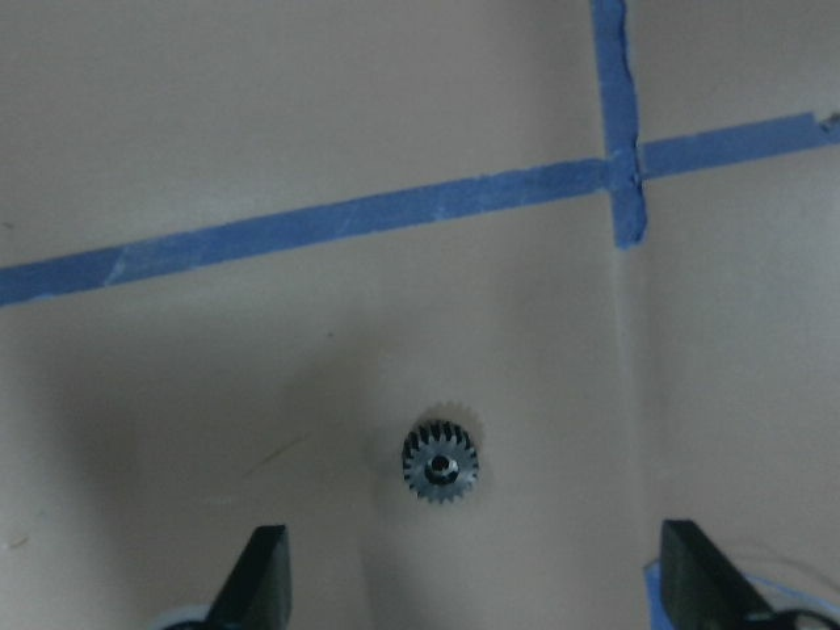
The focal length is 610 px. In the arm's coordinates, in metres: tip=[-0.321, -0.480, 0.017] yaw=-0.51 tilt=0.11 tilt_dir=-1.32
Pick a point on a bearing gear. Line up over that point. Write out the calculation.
Bearing gear: at (439, 452)
Where the gripper would land: (460, 498)
Offset right in the image: about -0.006 m
Offset up in the image: about 0.015 m
Image right, in the arm's axes = (cos(yaw), sin(yaw)) = (cos(-0.51), sin(-0.51)) = (0.873, -0.488)
Image up, in the arm's axes = (-sin(yaw), cos(yaw)) = (0.488, 0.873)
Move = offset right * image right + offset up * image up = -0.006 * (0.873, -0.488) + 0.015 * (0.488, 0.873) = (0.002, 0.016) m
New position = tip + move = (-0.321, -0.480) + (0.002, 0.016) = (-0.319, -0.464) m
Length of the move = sqrt(0.002^2 + 0.016^2) = 0.016 m
Lined up to begin with (within 0.02 m)? 0.016 < 0.02, so yes
